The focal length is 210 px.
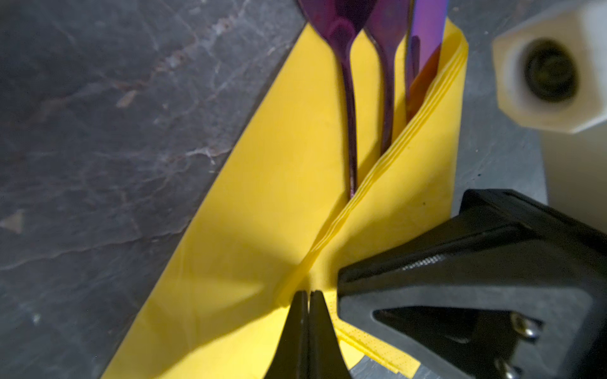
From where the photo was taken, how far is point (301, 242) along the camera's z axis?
0.094 m

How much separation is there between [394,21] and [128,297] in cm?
13.7

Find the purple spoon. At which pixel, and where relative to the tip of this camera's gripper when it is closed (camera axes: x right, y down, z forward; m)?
(348, 98), offset (0.017, -0.083, -0.009)

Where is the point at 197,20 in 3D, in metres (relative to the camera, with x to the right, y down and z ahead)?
(-0.032, -0.044, 0.061)

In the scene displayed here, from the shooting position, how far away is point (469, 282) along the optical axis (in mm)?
74

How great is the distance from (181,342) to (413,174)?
12.5 centimetres

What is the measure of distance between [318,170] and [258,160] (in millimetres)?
25

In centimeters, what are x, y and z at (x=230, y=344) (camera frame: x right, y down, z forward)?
(-3.4, 6.6, 9.2)

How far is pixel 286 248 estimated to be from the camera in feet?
0.302

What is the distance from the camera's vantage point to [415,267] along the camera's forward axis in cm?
8.7

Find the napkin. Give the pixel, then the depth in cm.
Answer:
(256,213), 8.3 cm

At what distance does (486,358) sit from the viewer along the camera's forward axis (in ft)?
0.286

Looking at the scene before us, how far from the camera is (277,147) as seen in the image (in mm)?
79

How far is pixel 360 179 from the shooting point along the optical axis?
3.88 inches

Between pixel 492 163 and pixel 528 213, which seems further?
pixel 492 163

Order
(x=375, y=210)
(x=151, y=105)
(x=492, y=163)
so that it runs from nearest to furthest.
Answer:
(x=151, y=105), (x=375, y=210), (x=492, y=163)

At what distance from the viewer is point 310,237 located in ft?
0.315

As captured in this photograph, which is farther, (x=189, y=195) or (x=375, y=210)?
(x=375, y=210)

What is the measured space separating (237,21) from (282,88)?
0.022 metres
